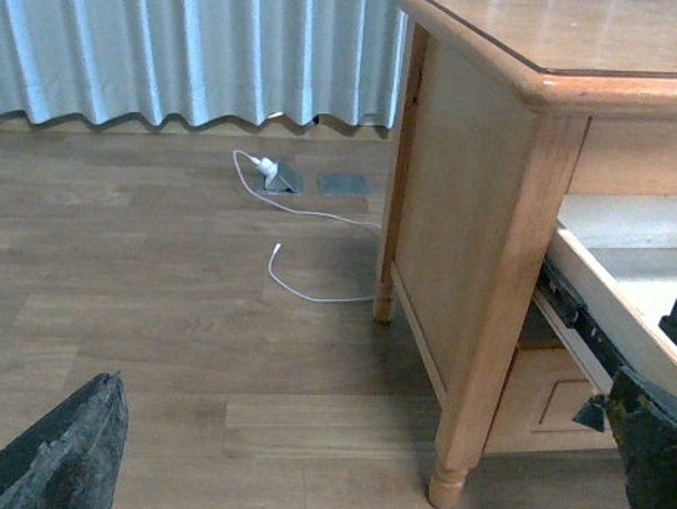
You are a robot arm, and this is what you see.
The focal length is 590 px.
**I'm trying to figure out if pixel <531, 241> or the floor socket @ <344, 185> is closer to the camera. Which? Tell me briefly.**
Pixel <531, 241> sits closer.

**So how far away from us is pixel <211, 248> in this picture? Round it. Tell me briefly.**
I'd say 1.1 meters.

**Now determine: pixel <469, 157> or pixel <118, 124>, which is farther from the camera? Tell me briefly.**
The farther one is pixel <118, 124>.

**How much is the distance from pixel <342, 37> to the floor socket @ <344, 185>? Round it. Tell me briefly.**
About 0.4 meters, straight-line.

